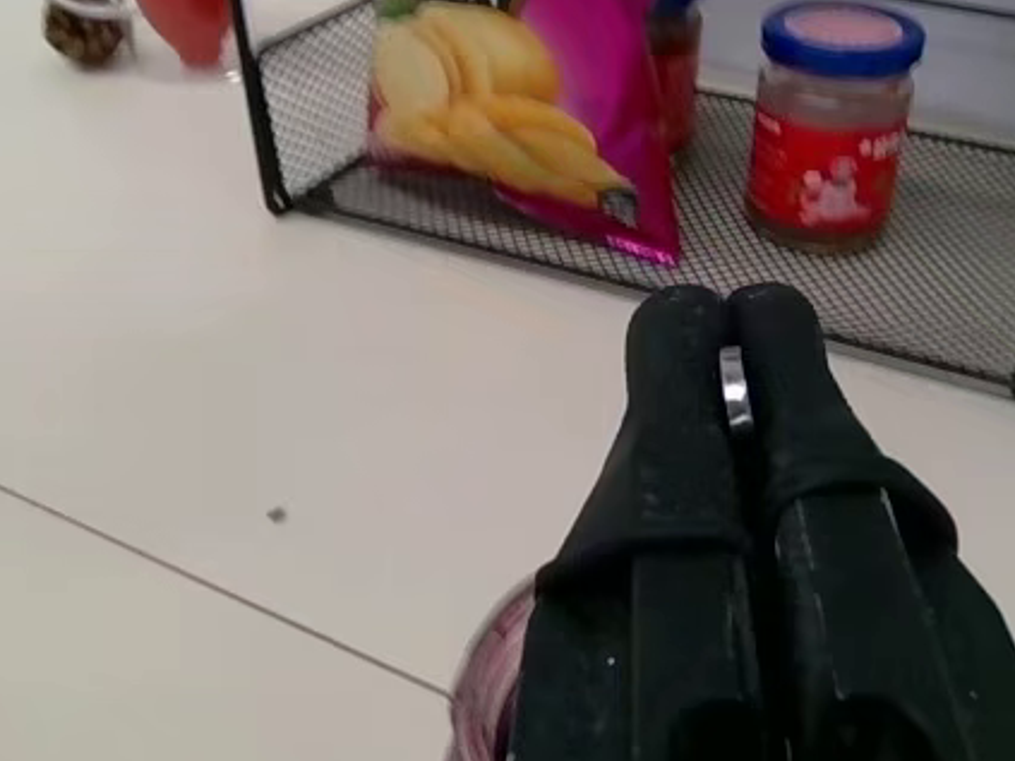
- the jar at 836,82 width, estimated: 2.2 inches
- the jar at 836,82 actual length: 3.8 inches
